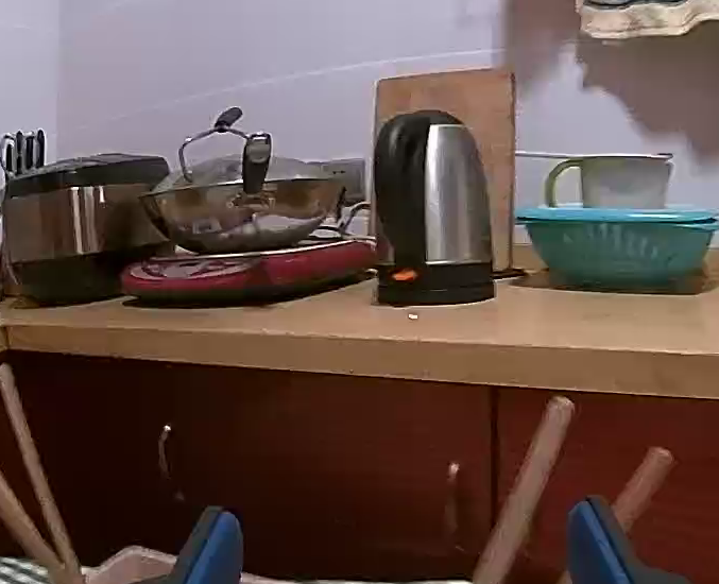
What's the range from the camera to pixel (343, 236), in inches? 41.8 in.
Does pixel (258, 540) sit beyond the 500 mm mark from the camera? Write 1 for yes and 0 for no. 1
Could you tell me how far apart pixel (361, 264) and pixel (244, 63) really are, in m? 0.586 m.
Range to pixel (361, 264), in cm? 101.9 cm.
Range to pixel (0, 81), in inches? 56.1 in.
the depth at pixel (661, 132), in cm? 98.0 cm.
